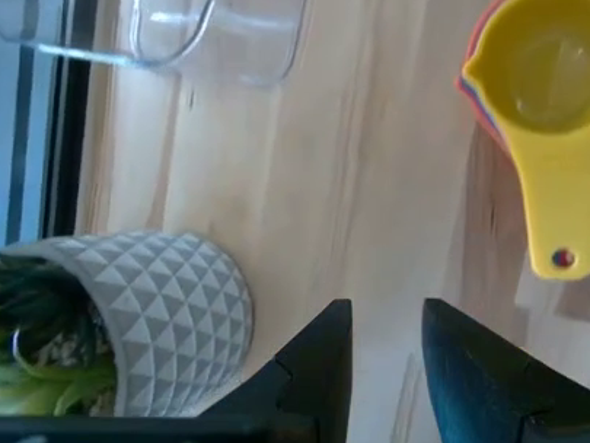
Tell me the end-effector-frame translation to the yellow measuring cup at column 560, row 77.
right: 9.4 cm, up: 5.2 cm, forward: 14.9 cm

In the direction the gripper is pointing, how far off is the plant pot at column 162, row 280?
15.1 cm

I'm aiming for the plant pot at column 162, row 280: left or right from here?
left

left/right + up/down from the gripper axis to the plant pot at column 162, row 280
left: 11.8 cm, down: 5.9 cm

